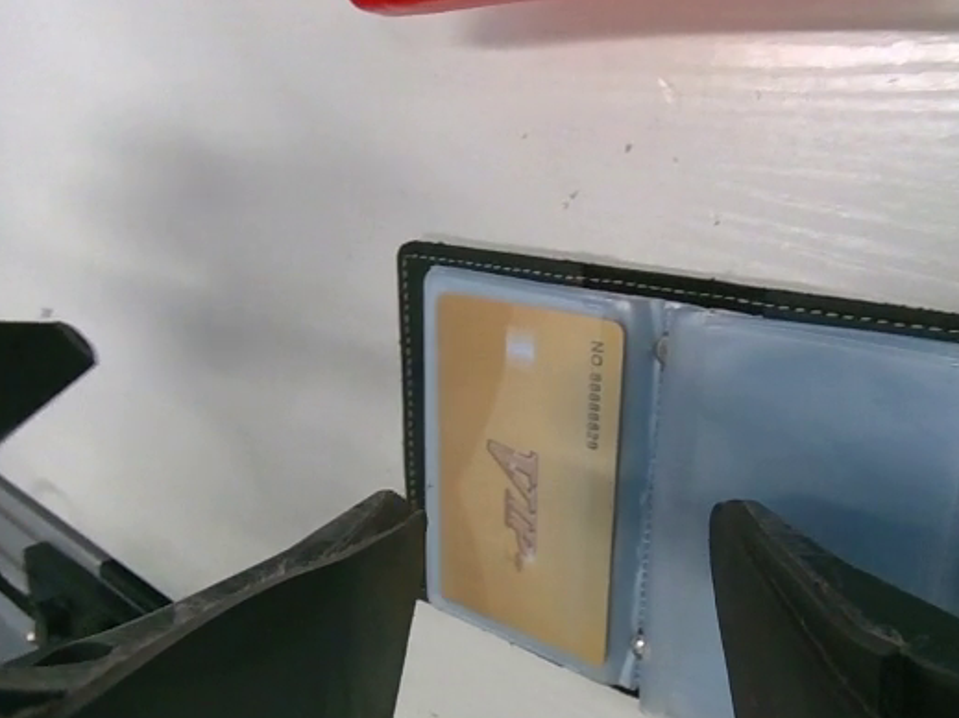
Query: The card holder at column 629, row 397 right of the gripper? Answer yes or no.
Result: yes
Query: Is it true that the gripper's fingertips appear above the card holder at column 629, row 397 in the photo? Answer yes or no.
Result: no
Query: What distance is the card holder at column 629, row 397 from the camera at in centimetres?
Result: 17.5
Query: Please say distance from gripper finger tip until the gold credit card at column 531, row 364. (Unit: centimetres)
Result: 5.0
